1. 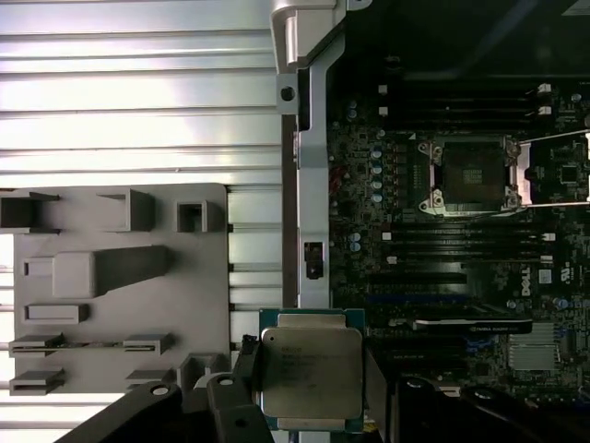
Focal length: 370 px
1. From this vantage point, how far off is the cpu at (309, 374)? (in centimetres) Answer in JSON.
{"value_cm": 15.2}
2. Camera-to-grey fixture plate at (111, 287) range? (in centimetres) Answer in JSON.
{"value_cm": 25.0}
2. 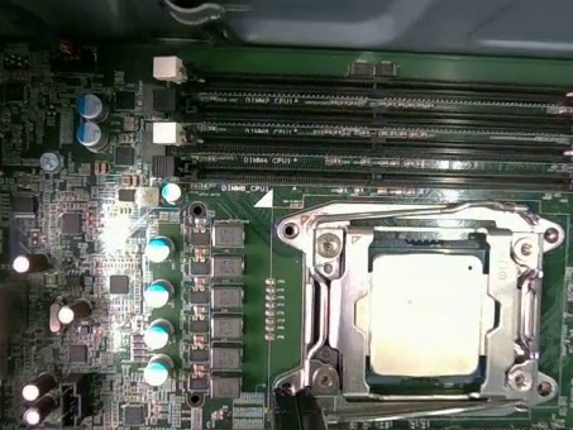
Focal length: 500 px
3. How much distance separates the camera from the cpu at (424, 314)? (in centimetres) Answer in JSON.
{"value_cm": 17.3}
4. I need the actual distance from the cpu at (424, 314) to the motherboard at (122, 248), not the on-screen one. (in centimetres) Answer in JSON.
{"value_cm": 10.8}
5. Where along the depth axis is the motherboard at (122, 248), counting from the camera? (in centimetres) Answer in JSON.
{"value_cm": 17.3}
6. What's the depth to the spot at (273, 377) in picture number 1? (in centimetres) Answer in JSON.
{"value_cm": 15.2}
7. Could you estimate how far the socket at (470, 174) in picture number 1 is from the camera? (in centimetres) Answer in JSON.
{"value_cm": 34.3}
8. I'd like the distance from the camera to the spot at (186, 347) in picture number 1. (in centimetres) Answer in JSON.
{"value_cm": 36.4}
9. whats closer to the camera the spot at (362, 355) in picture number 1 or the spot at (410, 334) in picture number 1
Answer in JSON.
{"value": "spot at (362, 355) in picture number 1"}
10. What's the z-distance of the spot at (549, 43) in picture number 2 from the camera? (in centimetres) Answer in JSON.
{"value_cm": 17.6}
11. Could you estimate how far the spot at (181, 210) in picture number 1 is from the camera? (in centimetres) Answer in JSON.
{"value_cm": 33.3}
